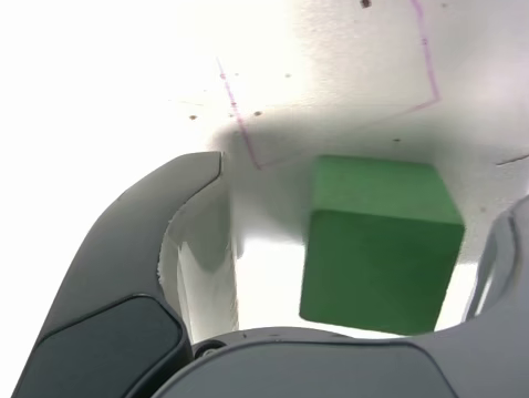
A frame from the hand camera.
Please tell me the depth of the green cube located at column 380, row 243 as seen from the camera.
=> Depth: 0.117 m.
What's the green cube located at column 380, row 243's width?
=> Around 0.040 m across.
